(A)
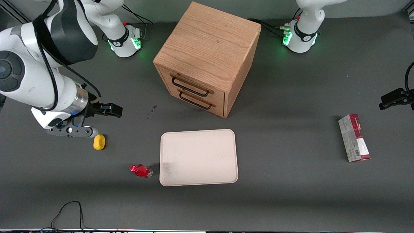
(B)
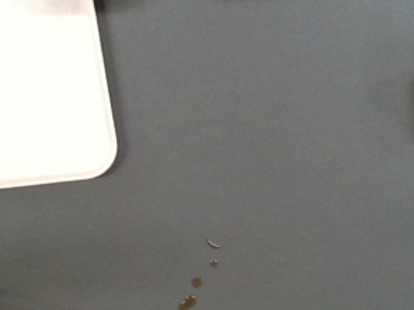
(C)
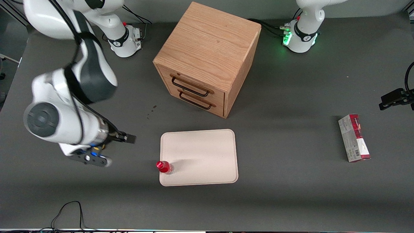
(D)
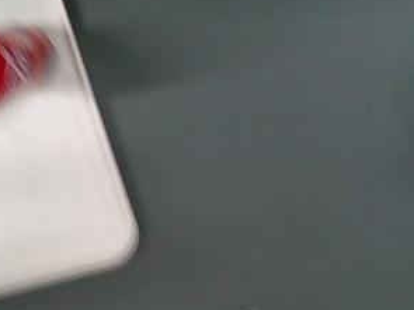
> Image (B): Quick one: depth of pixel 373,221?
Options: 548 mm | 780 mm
548 mm
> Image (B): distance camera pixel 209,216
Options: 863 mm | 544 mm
544 mm
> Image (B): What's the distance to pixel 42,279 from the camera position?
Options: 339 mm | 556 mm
556 mm
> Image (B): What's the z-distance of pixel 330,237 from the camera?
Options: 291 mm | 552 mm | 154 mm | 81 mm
552 mm
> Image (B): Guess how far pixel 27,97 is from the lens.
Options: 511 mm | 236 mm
511 mm
